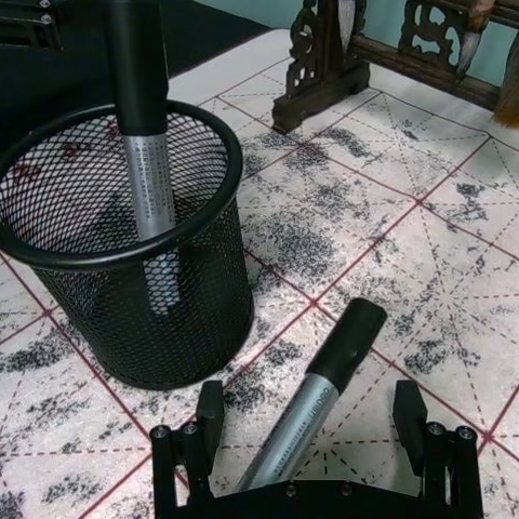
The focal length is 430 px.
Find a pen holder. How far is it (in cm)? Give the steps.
Pixel: (55, 205)
Edges: (104, 107), (125, 382)
Apparent span = sqrt((125 - 104)^2 + (382 - 107)^2) = 276 px
Physical span ≈ 12.0 cm
Depth = focal length * physical span / apparent span = 430 * 12.0 / 276 = 18.7 cm
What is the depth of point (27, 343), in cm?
20.8
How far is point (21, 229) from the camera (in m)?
0.15
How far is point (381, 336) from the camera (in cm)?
21.4
